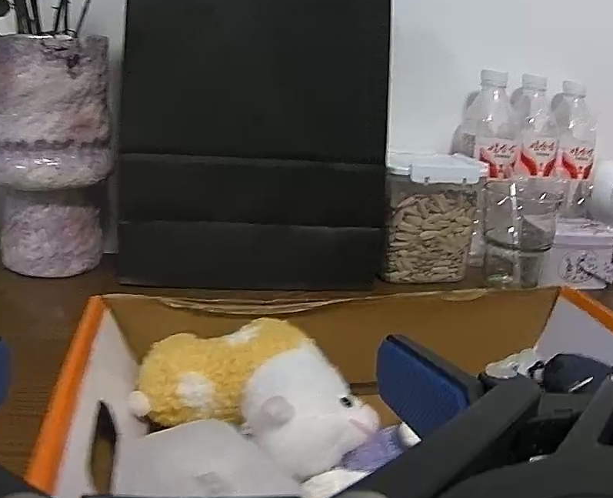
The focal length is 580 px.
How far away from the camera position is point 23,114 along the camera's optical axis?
18.38 inches

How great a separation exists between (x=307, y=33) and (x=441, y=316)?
0.936 feet

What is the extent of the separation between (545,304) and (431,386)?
31.7 centimetres

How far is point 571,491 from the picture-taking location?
0.210 feet

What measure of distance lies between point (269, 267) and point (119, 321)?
0.766 ft

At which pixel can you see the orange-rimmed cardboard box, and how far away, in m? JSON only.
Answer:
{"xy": [77, 361], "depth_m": 0.251}

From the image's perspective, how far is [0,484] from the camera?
2.38 inches

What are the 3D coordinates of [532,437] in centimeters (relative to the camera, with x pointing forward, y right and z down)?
(9.2, 4.1, 3.3)

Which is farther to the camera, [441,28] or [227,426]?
[441,28]

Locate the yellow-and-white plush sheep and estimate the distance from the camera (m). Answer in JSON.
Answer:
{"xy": [254, 396], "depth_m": 0.272}

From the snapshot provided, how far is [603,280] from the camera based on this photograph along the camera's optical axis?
60.3 centimetres

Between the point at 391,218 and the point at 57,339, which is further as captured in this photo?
the point at 391,218

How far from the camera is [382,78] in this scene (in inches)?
20.43

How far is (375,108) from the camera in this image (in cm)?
52.7

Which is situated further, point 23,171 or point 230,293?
point 230,293

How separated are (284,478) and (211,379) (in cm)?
12.9

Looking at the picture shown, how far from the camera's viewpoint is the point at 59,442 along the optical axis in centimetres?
19.6

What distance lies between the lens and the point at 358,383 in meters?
0.385

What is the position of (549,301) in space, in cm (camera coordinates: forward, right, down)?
(39.9, 18.1, 4.1)
